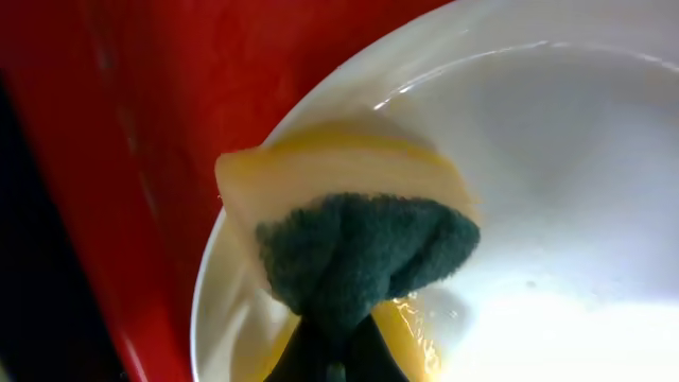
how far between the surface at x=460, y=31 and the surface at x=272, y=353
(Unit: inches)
4.1 in
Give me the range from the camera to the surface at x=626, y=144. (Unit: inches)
3.6 in
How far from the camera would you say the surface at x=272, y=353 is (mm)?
106 mm
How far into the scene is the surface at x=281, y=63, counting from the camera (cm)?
9.1 cm
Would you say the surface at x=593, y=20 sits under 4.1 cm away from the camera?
Nope
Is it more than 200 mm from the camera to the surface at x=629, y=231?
Nope
